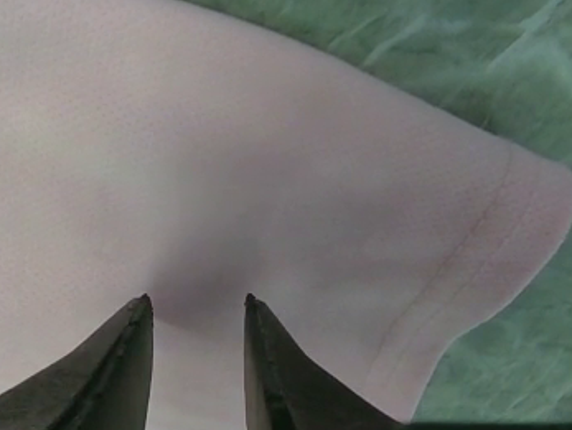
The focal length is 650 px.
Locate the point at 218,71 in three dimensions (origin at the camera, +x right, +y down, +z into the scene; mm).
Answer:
(-14, -28, 129)

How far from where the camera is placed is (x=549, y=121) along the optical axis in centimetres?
15.4

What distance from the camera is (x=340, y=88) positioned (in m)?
0.136

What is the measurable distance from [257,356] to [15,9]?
7.6 cm

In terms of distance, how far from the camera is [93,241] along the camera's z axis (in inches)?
5.71

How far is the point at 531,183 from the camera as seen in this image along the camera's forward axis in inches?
6.04

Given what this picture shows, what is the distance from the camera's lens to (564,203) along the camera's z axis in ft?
0.512

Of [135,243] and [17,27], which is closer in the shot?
[17,27]

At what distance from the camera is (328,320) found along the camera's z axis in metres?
0.169

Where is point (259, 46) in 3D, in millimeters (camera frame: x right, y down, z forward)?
(-5, -33, 129)

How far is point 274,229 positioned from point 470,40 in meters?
0.058

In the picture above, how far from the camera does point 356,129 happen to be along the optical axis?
0.141 metres

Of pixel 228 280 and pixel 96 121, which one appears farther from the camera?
pixel 228 280

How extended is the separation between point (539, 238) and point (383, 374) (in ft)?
0.179

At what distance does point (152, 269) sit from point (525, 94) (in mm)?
93

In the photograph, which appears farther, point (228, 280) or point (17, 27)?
point (228, 280)

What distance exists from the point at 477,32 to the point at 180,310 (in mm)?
92

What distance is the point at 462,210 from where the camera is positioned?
155 millimetres

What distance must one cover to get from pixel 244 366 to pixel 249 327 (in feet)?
0.093

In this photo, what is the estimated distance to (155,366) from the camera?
6.66 inches

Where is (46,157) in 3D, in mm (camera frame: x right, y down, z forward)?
(-50, -12, 132)
